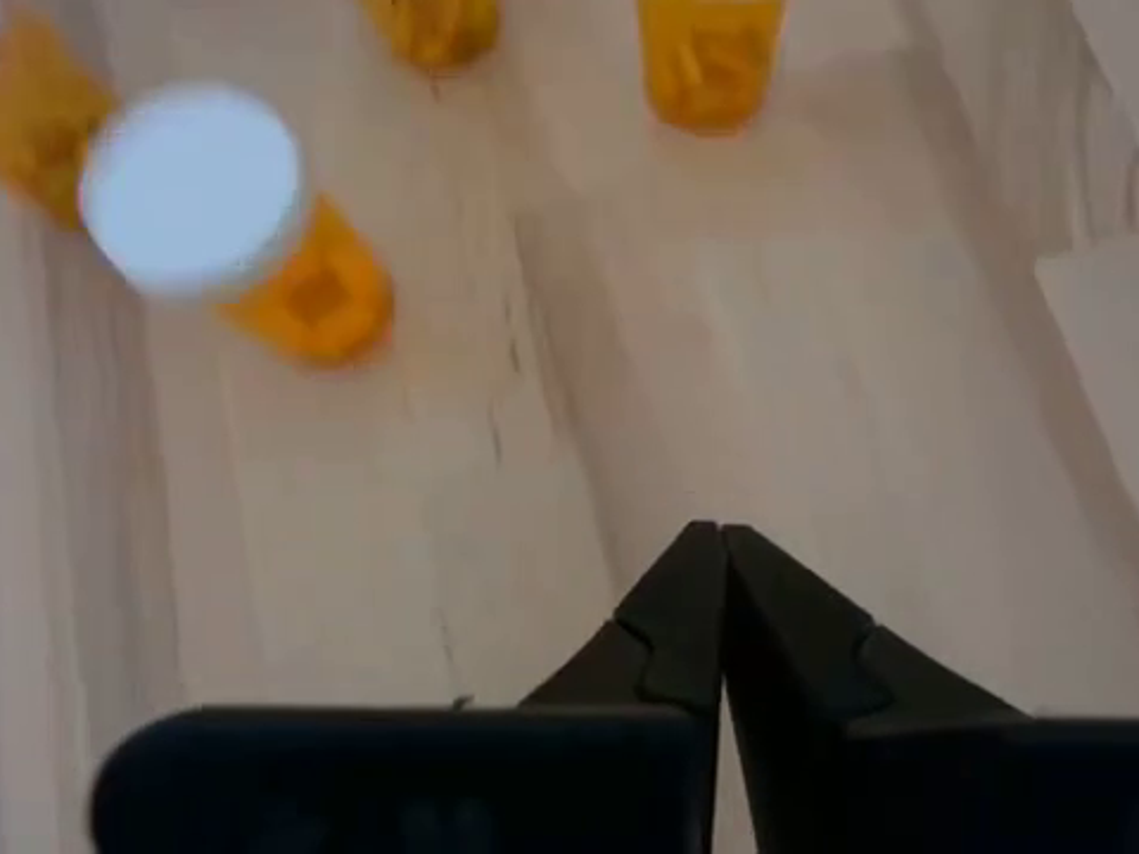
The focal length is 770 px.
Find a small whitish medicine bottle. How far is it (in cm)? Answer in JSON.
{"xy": [217, 228], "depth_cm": 16.0}
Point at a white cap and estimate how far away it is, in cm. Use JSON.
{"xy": [191, 190], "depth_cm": 16.2}
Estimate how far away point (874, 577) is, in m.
0.21
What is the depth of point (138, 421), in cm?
22.1
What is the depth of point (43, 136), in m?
0.21
